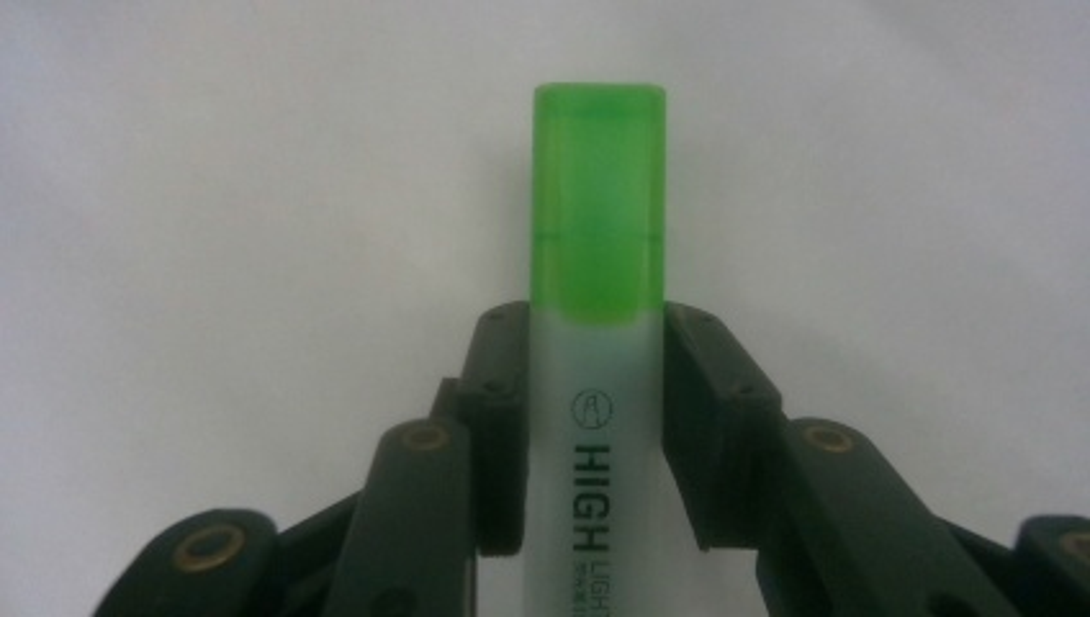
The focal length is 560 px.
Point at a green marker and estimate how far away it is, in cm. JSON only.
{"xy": [600, 122], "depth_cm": 8.0}
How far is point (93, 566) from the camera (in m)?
0.135
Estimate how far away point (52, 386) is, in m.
0.139
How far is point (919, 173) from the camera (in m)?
0.129
